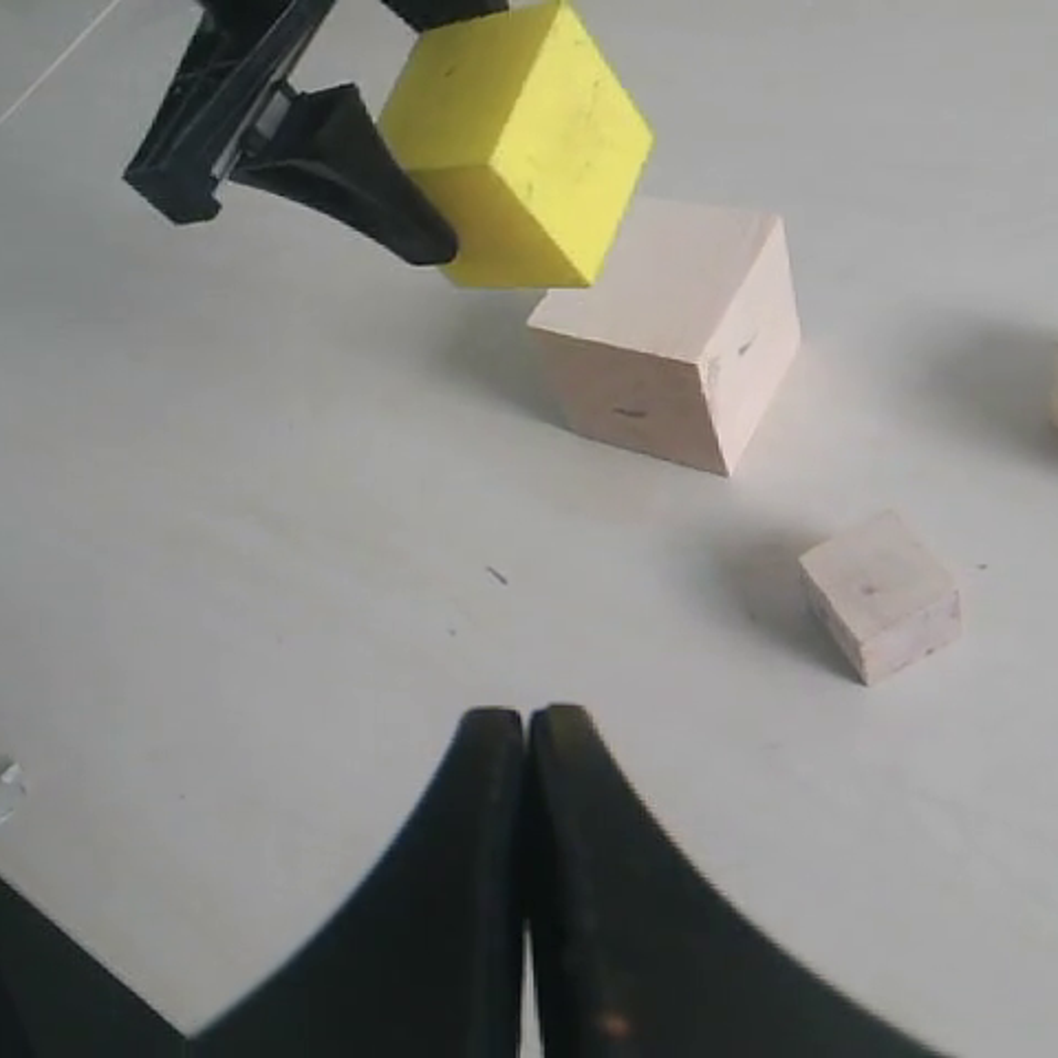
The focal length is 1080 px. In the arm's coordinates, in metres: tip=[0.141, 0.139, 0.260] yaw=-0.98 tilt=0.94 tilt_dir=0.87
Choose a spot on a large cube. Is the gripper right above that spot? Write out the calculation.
Large cube: pixel (664, 358)
Going straight down, the gripper lands at: (810, 1020)
Offset right in the image ~ -0.019 m
Offset up in the image ~ 0.226 m
Image right, in the arm's axes = (cos(yaw), sin(yaw)) = (cos(-0.98), sin(-0.98)) = (0.557, -0.830)
Image up, in the arm's axes = (-sin(yaw), cos(yaw)) = (0.830, 0.557)
Move = offset right * image right + offset up * image up = -0.019 * (0.557, -0.830) + 0.226 * (0.830, 0.557) = (0.177, 0.142) m
Target = tip + move = (0.141, 0.139) + (0.177, 0.142) = (0.318, 0.281) m
Length of the move = sqrt(0.177**2 + 0.142**2) = 0.227 m
Lined up (within 0.02 m)? 0.227 >= 0.02, so no
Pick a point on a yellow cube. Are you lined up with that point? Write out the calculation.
Yellow cube: pixel (508, 120)
Going straight down, the gripper lands at: (810, 1020)
Offset right in the image ~ -0.036 m
Offset up in the image ~ 0.219 m
Image right, in the arm's axes = (cos(yaw), sin(yaw)) = (cos(-0.98), sin(-0.98)) = (0.557, -0.830)
Image up, in the arm's axes = (-sin(yaw), cos(yaw)) = (0.830, 0.557)
Move = offset right * image right + offset up * image up = -0.036 * (0.557, -0.830) + 0.219 * (0.830, 0.557) = (0.162, 0.152) m
Target = tip + move = (0.141, 0.139) + (0.162, 0.152) = (0.303, 0.291) m
Length of the move = sqrt(0.162**2 + 0.152**2) = 0.222 m
Lined up (within 0.02 m)? 0.222 >= 0.02, so no
